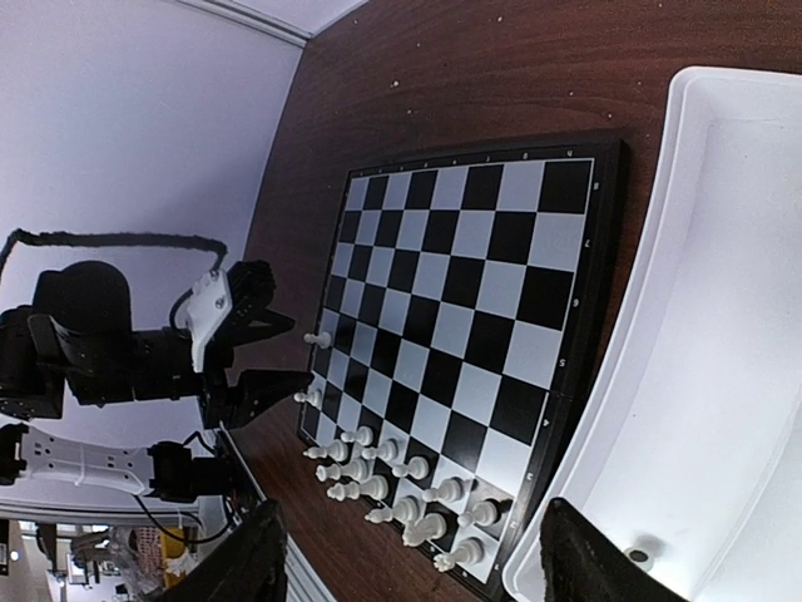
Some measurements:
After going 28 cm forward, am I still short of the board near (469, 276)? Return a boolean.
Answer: False
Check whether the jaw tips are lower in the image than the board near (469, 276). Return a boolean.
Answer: True.
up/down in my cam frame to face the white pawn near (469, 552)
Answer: Nudge it down.
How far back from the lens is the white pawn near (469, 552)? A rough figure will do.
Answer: That's 22 cm.
